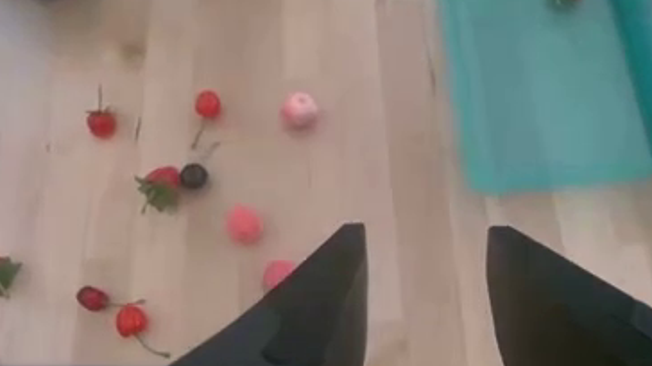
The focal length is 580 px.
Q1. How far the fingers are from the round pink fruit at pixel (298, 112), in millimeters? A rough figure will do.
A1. Close to 435 mm.

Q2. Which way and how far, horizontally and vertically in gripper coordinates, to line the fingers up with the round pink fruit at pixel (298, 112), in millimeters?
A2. Go 69 mm left and 85 mm down.

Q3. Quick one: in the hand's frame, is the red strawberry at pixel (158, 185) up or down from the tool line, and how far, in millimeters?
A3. Move 139 mm down.

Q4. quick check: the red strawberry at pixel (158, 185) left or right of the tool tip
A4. Hmm, left.

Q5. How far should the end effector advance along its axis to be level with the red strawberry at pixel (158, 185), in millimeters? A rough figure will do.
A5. Still 374 mm.

